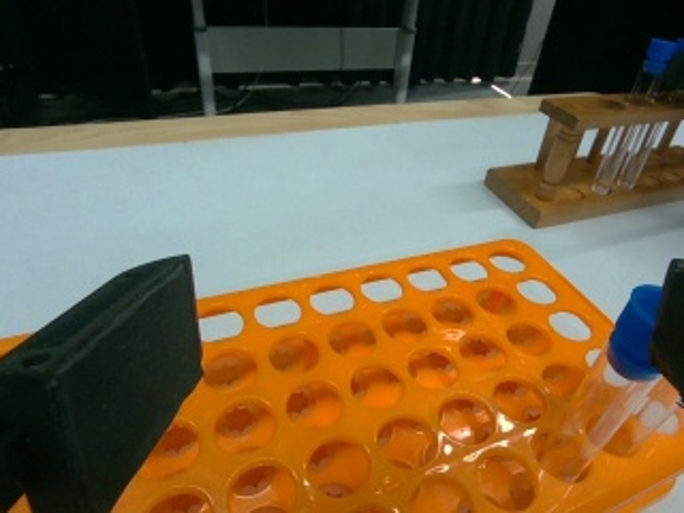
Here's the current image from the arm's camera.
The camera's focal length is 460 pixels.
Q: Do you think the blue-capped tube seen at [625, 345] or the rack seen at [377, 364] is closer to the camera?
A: The blue-capped tube, it seems.
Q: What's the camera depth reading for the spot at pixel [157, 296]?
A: It's roughly 75 millimeters from the lens.
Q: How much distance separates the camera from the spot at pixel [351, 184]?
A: The camera is 362 millimeters from the spot at pixel [351, 184].
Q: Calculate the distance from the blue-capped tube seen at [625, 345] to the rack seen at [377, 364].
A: Best guess: 87 millimeters.
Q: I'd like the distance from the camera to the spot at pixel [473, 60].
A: Somewhere near 2469 millimeters.
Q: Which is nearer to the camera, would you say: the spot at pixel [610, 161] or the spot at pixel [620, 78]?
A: The spot at pixel [610, 161], it seems.
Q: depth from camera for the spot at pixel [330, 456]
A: 142 millimeters or so.
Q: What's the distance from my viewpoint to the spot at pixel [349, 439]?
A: Approximately 143 millimeters.
